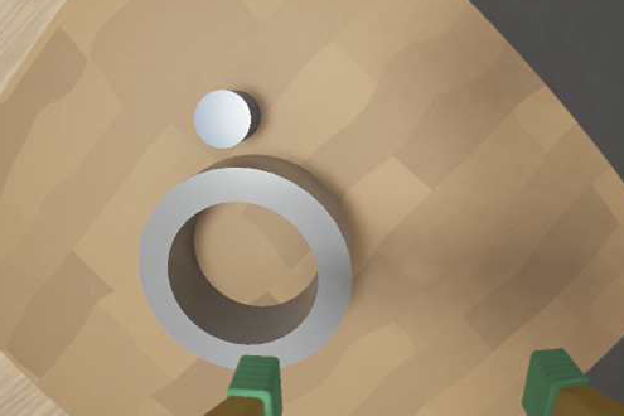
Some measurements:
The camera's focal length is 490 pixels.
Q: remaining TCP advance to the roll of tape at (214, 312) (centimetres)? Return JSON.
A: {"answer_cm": 13.1}
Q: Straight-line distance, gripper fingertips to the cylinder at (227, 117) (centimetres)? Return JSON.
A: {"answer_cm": 15.8}
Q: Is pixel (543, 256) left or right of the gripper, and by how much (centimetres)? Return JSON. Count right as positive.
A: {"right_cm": 10.5}
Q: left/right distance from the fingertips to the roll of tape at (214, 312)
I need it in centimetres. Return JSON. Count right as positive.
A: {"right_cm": -9.0}
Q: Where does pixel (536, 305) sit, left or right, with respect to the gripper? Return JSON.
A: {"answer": "right"}
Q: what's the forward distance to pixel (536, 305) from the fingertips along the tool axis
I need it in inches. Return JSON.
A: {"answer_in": 6.3}
